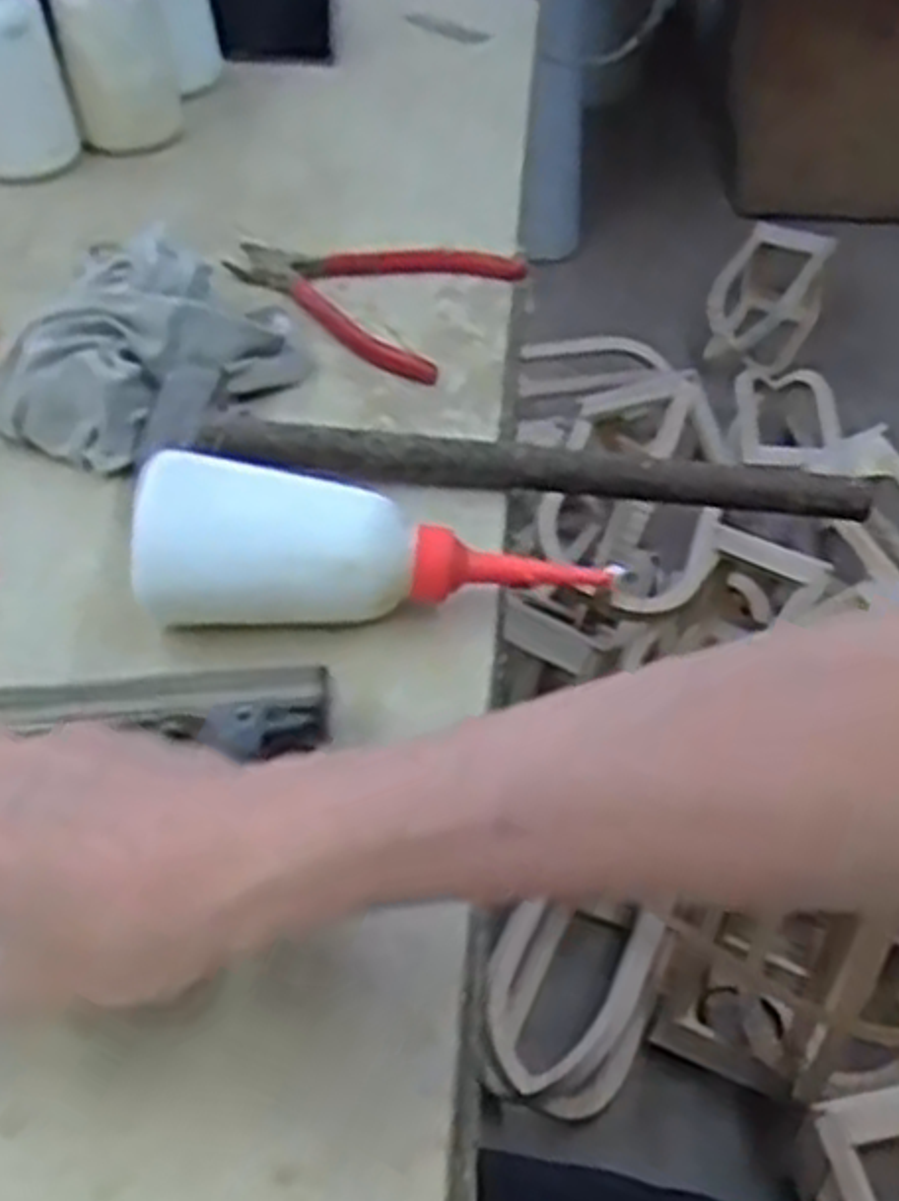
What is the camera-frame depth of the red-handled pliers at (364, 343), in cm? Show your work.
Opposite edges: (225, 266), (526, 274)
Actual size parallel to the image plane ~ 15.3 cm
Apparent size = sqrt((526 - 225)**2 + (274 - 266)**2) = 301 px
Focal length ~ 1350 px
Depth = focal length * actual size / apparent size = 1350 * 15.3 / 301 = 68.6 cm
